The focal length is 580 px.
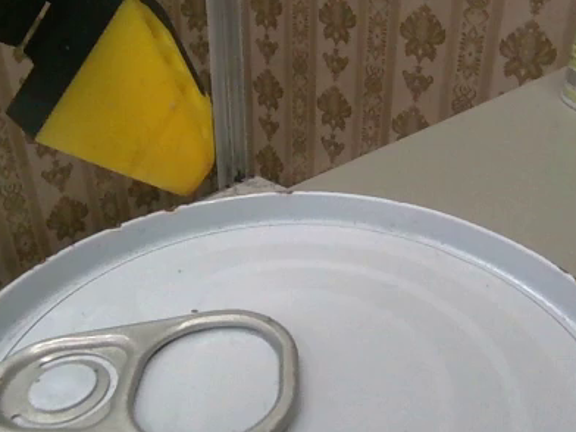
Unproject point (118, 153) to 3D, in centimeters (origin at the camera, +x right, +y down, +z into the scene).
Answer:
(-5.3, -2.0, 18.2)

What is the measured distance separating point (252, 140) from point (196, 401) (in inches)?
38.96

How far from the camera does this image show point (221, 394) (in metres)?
0.080

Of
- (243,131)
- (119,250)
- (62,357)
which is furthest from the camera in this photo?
(243,131)

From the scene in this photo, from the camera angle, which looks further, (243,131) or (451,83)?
(243,131)

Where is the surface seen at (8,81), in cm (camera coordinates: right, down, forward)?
(-36.3, -17.4, 75.3)

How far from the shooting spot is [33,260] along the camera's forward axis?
0.865 m

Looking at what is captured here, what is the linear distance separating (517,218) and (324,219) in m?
0.125

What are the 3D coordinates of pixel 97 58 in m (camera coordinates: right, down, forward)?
(-0.060, -0.050, 0.183)

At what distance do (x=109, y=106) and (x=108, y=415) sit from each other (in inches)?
4.98

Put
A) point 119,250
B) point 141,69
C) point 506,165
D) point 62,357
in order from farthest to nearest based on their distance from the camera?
point 506,165 > point 141,69 > point 119,250 > point 62,357

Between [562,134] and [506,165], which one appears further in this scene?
[562,134]

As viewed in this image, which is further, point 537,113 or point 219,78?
point 219,78

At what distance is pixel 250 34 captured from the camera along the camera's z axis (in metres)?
0.957

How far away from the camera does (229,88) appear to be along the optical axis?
1.009 m

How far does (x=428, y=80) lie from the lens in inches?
30.06

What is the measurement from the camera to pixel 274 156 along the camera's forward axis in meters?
1.032

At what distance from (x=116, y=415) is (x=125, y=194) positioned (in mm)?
910

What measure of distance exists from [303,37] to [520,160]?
2.232 ft

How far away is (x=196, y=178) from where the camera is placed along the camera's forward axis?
17.5 centimetres

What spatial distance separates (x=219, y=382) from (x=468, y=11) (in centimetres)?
70.6

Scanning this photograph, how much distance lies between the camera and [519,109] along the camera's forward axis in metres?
0.315

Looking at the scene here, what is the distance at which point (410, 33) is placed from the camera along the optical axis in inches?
29.74
